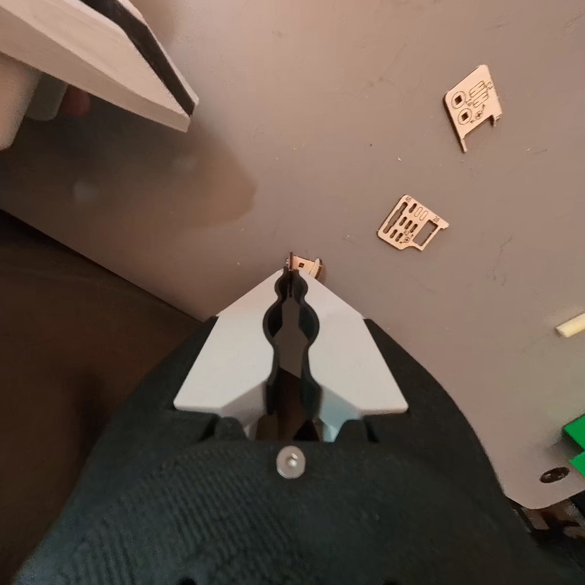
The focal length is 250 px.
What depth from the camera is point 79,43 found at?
0.215ft

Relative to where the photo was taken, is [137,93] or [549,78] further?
[549,78]

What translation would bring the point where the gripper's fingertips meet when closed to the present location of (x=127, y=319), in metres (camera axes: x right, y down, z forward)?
(-0.103, 0.031, 0.001)

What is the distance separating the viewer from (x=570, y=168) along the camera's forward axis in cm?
14.7

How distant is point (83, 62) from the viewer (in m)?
0.067

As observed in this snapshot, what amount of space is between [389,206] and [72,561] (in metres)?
0.177

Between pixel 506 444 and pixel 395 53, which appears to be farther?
pixel 506 444

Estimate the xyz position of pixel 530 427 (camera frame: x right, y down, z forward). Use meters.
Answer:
(0.253, 0.144, 0.260)

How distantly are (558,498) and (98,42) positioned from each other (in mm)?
607

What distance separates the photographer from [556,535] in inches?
42.96

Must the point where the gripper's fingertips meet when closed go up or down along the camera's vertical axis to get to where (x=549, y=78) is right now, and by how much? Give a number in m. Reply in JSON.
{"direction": "up", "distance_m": 0.097}

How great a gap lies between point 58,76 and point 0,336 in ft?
0.360

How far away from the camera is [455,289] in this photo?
0.182m

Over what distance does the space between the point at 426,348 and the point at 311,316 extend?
15.3cm

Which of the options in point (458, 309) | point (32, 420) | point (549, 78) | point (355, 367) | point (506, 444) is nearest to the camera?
point (355, 367)

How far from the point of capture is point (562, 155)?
144 mm

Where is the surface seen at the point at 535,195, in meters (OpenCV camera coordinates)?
(0.152, -0.061, 0.154)

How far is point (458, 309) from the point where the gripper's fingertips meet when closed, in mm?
136

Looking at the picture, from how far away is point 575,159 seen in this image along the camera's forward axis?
145 mm

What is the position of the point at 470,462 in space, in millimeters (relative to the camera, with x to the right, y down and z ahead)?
(39, 37, 54)

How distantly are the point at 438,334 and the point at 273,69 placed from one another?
207 mm

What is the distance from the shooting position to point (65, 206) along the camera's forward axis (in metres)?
0.143

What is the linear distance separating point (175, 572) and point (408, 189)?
17.7 cm

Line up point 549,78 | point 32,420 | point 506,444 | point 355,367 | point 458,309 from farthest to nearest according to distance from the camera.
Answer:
point 506,444 → point 458,309 → point 549,78 → point 32,420 → point 355,367

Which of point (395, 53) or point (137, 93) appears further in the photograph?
point (395, 53)

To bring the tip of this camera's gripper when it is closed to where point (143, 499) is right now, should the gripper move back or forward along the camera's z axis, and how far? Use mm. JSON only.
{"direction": "back", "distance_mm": 108}

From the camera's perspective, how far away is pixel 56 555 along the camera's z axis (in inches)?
1.63
